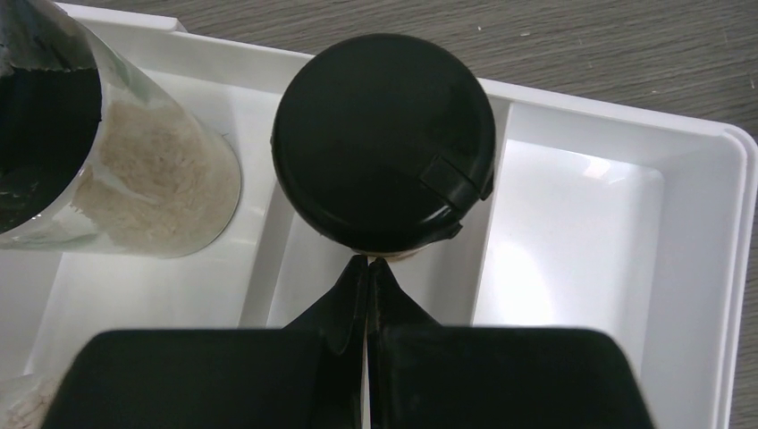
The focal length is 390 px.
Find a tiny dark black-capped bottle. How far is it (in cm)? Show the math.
Position in the image: (383, 138)
Opposite edges: (278, 178), (490, 109)
Apparent size = sqrt((490 - 278)**2 + (178 - 109)**2) = 223 px
Real size ~ 4.0 cm
Distance = focal length * real size / apparent size = 390 * 4.0 / 223 = 7.0 cm
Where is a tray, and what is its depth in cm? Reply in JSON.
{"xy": [601, 246], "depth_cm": 16.6}
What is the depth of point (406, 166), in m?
0.068
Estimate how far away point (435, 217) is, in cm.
6.6
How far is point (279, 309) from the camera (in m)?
0.168
